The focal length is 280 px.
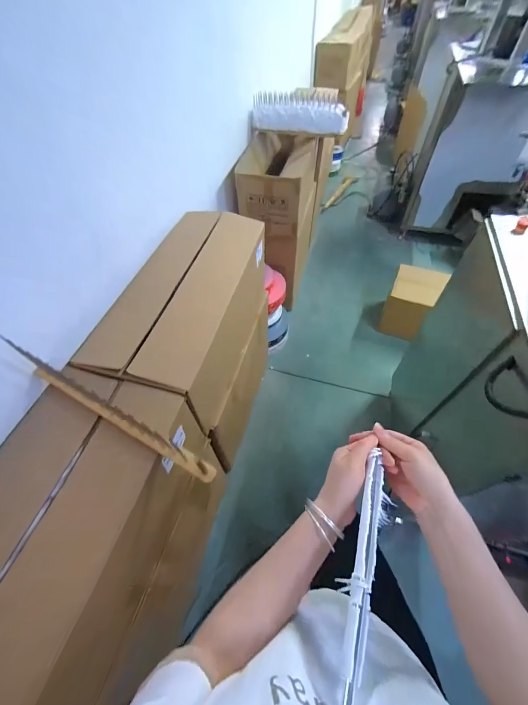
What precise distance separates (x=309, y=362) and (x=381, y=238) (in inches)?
52.52

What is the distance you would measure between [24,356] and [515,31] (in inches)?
97.29

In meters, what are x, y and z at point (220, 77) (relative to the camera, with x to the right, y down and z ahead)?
(-0.197, -1.235, 1.277)

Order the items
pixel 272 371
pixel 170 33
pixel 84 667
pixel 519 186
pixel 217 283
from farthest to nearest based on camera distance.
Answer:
pixel 519 186
pixel 272 371
pixel 170 33
pixel 217 283
pixel 84 667

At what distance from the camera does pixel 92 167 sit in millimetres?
854

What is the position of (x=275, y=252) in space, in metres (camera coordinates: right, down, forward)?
(0.059, -0.536, 1.519)

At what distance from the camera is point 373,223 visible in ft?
7.77

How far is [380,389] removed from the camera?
1.56 meters

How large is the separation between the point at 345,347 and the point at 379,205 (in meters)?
1.38

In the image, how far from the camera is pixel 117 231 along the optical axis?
3.169ft

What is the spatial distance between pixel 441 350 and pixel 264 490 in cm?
96.5

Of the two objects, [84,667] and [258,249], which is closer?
[84,667]

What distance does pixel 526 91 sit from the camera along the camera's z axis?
1580mm

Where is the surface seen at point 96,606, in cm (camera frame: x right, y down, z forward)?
(-29.0, 43.9, 49.2)

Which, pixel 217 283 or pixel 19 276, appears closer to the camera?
pixel 19 276

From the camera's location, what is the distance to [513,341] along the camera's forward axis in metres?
0.60

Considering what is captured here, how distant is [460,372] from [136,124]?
1442 millimetres

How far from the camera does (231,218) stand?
3.305ft

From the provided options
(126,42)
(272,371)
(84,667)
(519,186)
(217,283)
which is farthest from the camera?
(519,186)

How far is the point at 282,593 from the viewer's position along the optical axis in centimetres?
31.6

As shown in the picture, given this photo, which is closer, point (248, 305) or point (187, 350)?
point (187, 350)

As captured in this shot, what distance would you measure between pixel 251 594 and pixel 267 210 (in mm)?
1416

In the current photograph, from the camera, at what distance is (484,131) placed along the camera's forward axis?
1721mm
